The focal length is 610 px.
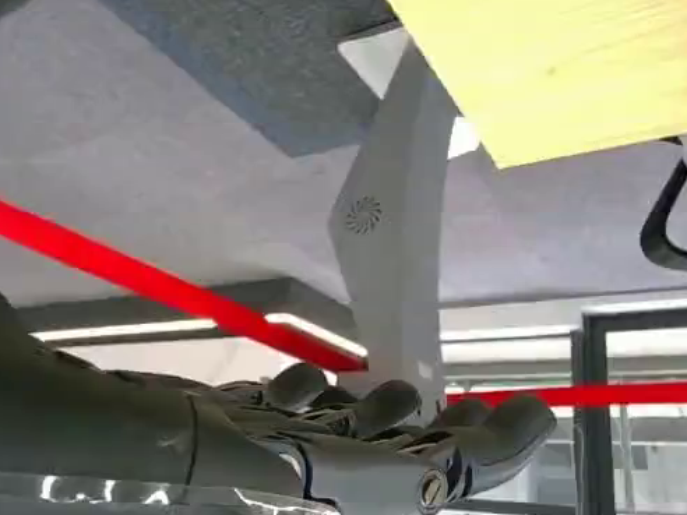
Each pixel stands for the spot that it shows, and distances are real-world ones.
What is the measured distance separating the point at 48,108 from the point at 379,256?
133.9 centimetres

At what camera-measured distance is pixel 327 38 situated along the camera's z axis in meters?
1.565

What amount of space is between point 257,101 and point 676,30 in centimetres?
153.3

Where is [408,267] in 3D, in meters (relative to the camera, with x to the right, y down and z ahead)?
(0.144, 0.021, 1.317)

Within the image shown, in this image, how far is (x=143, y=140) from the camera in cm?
216.2

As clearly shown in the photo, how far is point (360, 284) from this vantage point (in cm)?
133.4

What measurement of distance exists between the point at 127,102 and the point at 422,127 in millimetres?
1025

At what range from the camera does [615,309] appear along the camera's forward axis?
10.954 feet

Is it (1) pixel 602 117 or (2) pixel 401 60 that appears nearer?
(1) pixel 602 117

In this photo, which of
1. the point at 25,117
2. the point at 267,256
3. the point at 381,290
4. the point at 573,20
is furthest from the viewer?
the point at 267,256

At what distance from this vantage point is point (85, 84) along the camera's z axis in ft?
6.208

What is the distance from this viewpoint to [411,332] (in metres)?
1.284

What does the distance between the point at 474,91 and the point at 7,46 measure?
66.02 inches

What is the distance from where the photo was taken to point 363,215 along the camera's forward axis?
138.1 centimetres

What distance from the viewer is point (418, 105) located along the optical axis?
1.425 meters

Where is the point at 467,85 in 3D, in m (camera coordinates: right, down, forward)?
(0.112, -0.156, 0.540)

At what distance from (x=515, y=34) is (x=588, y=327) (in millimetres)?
3314

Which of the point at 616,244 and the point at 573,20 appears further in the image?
the point at 616,244

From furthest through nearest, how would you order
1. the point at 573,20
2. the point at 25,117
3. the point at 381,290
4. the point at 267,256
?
the point at 267,256 > the point at 25,117 > the point at 381,290 > the point at 573,20

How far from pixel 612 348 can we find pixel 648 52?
3417 mm

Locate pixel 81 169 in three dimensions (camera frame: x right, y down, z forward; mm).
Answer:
(-997, -337, 2396)

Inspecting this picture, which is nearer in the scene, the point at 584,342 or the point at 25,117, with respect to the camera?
the point at 25,117

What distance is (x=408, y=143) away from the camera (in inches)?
54.57
